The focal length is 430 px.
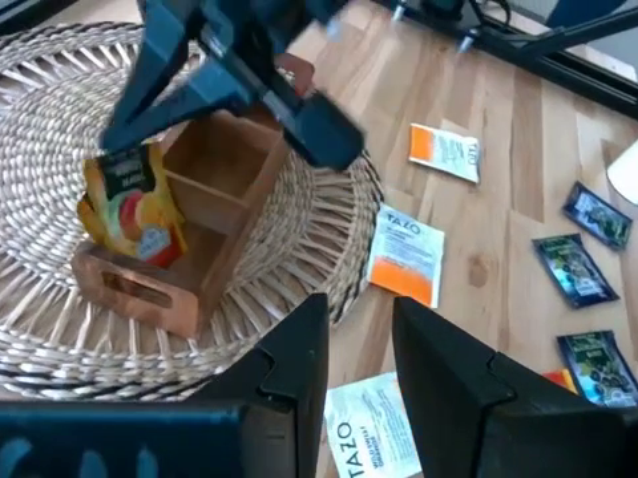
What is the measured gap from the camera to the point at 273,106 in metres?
0.233

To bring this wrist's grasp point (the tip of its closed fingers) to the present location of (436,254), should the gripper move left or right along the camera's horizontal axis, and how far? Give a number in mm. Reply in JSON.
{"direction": "right", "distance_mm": 91}

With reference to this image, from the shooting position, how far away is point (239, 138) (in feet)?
1.148

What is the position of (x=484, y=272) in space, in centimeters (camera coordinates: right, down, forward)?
(14.8, 3.0, 38.0)

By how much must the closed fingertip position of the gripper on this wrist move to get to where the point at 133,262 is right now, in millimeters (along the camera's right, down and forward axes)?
(-115, -7, 130)

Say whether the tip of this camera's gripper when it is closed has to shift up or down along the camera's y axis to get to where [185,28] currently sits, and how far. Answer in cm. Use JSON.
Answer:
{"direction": "up", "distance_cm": 12.0}

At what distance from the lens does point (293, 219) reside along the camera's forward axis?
1.172 ft

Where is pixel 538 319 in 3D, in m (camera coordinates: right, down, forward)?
(0.191, 0.070, 0.366)

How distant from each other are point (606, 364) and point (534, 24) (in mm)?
569

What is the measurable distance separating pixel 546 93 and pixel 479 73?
0.353 ft

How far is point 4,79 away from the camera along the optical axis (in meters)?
0.362

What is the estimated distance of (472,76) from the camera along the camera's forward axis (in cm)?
57.3

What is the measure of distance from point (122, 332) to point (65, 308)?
3.9 cm

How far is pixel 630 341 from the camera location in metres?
0.376

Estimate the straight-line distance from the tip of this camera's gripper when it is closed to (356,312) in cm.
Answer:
22.1

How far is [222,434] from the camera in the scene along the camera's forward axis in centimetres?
3.5

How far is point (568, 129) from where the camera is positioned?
56.1 cm

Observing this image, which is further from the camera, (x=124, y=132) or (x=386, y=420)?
(x=386, y=420)

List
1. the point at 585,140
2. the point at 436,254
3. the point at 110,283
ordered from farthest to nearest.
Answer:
the point at 585,140 → the point at 436,254 → the point at 110,283

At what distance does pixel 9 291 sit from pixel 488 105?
1.743 ft

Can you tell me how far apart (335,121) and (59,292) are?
0.674 feet

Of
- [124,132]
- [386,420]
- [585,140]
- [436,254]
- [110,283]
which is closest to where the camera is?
[124,132]

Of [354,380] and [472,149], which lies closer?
[354,380]

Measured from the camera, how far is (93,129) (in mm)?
356

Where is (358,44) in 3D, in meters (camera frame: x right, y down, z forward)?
(0.050, -0.247, 0.545)

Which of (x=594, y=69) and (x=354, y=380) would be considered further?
(x=594, y=69)

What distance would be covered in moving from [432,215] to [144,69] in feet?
0.912
